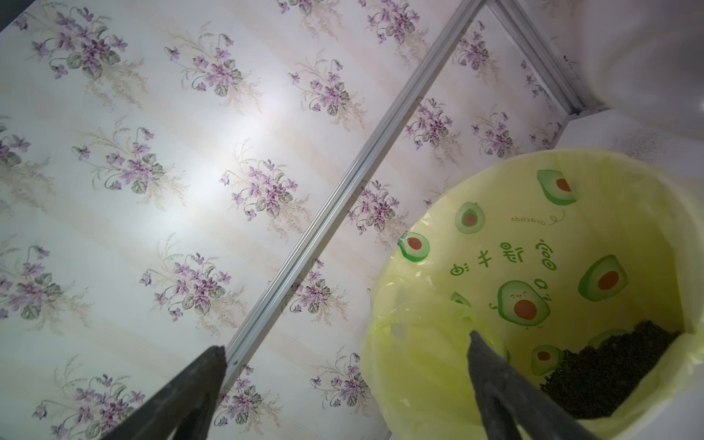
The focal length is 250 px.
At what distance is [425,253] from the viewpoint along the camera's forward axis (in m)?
0.35

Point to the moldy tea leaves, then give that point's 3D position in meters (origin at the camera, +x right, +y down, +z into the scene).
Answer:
(609, 373), at (0.306, 0.172, 0.288)

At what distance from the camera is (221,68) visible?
0.47m

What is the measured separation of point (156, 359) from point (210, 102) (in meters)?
0.44

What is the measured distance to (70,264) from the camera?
39.9 cm

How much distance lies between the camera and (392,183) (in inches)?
22.30

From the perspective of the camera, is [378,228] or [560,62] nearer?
[378,228]

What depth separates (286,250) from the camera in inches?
19.73

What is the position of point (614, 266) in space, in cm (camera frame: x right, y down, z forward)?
(27.2, 4.8, 25.2)

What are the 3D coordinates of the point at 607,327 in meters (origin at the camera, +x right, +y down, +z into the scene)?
(0.302, 0.120, 0.286)

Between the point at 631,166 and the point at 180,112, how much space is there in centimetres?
59.2

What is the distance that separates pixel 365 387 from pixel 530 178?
1.627ft

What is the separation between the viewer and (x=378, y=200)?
0.56m

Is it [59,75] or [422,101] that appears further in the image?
[422,101]

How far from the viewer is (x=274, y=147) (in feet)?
1.62

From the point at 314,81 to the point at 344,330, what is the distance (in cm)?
49.3

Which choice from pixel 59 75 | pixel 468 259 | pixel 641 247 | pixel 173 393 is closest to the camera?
pixel 173 393

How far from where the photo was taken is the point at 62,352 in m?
0.39
